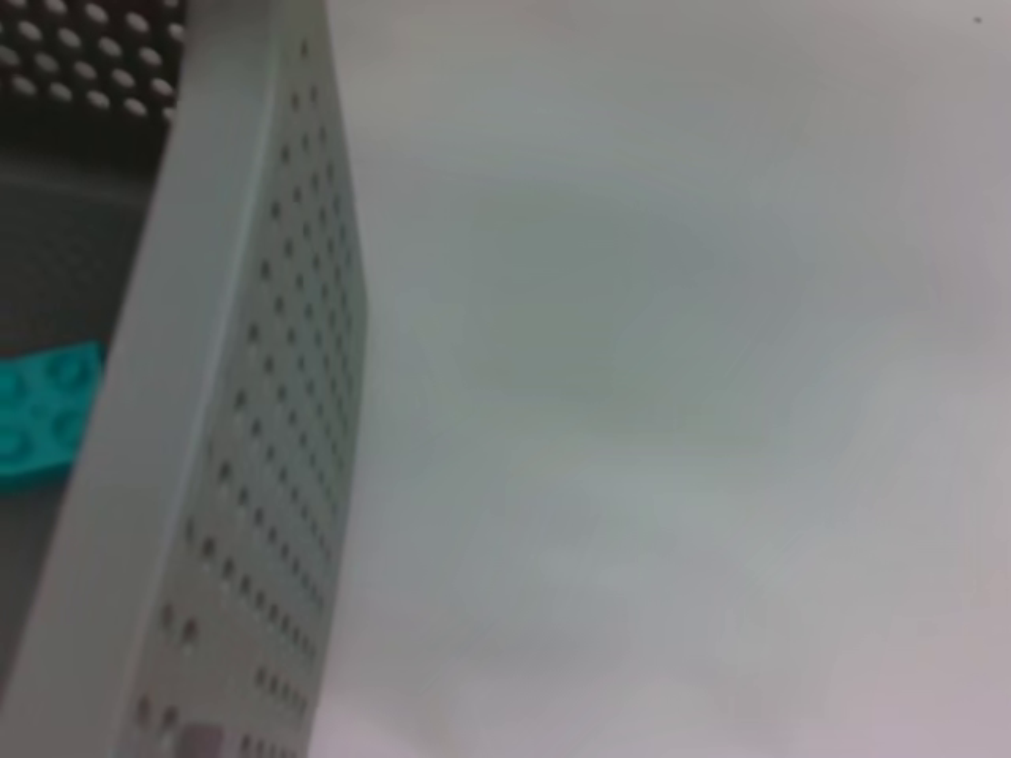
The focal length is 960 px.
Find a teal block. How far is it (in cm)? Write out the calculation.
Position in the image: (40, 428)
Edges: (52, 349), (52, 479)
Size in the image = 479 - 349 = 130 px
Real size ≈ 3.2 cm
Distance from the camera = focal length · real size / size in the image = 960 · 3.2 / 130 = 23.6 cm
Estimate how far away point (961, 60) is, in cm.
30.8
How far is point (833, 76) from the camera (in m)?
0.303
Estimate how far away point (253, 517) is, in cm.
13.8
